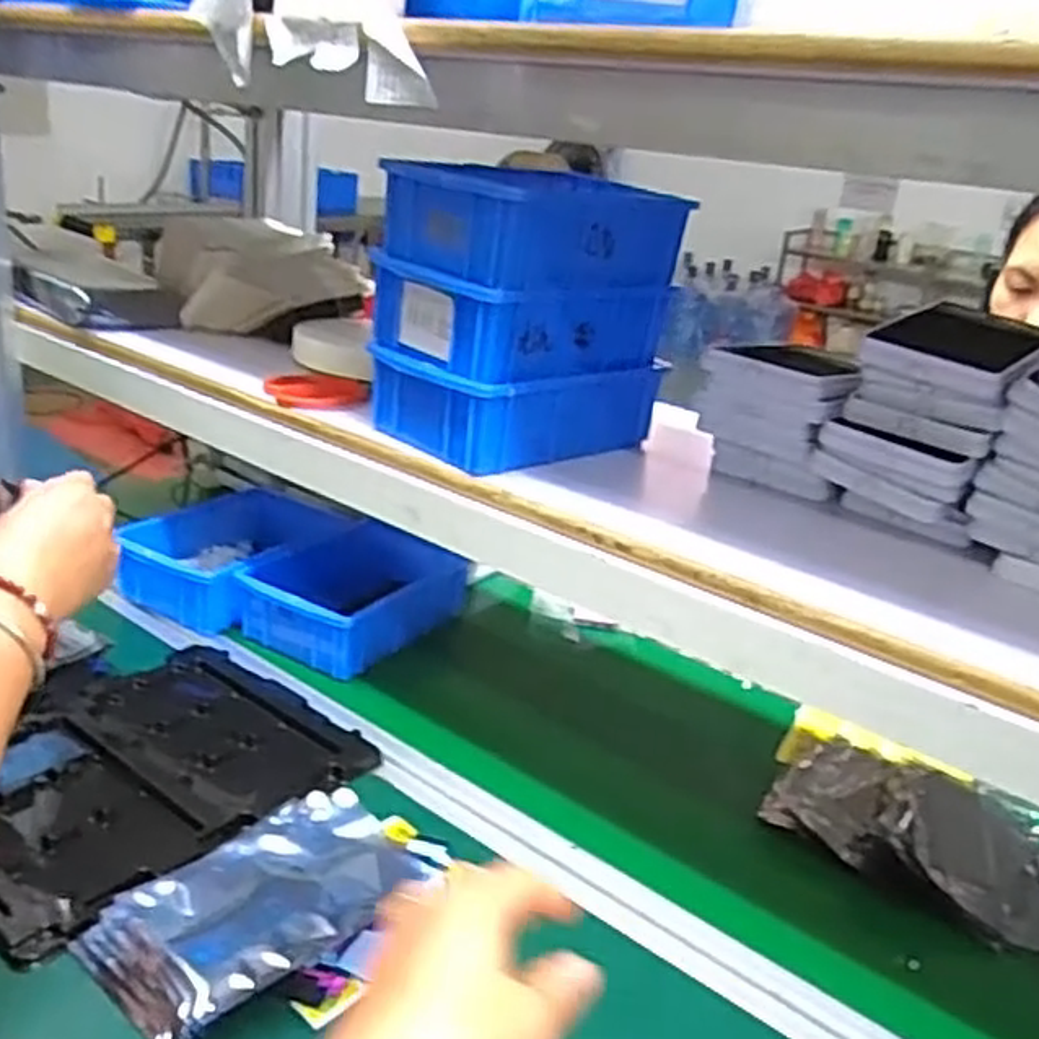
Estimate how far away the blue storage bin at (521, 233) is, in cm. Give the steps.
Endpoints: (385, 218), (681, 245)
True size: about 20.5 cm
Apparent size = sqrt((681 - 385)^2 + (245 - 218)^2) = 297 px
Focal length: about 990 px
Distance = focal length * true size / apparent size = 990 * 20.5 / 297 = 68.3 cm
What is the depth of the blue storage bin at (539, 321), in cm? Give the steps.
Endpoints: (373, 309), (659, 345)
True size: about 20.5 cm
Apparent size = sqrt((659 - 373)^2 + (345 - 309)^2) = 288 px
Distance = focal length * true size / apparent size = 990 * 20.5 / 288 = 70.5 cm
